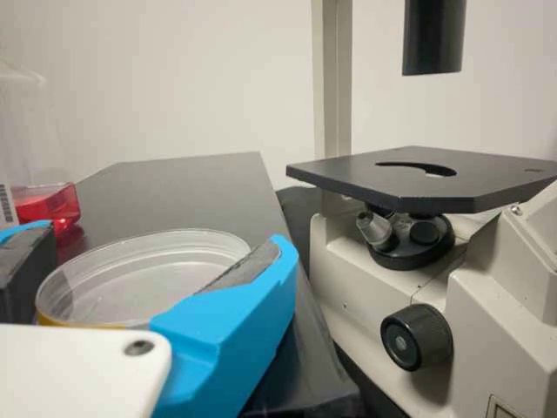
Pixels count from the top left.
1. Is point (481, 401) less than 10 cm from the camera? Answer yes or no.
No.
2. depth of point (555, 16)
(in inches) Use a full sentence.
Point (555, 16) lies at roughly 29.6 in from the camera.
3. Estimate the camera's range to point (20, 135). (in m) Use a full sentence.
Point (20, 135) lies at roughly 0.258 m from the camera.
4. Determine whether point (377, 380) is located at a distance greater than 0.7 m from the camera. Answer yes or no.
No.
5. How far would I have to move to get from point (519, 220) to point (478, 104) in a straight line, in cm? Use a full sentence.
The distance of point (519, 220) from point (478, 104) is about 76.6 cm.
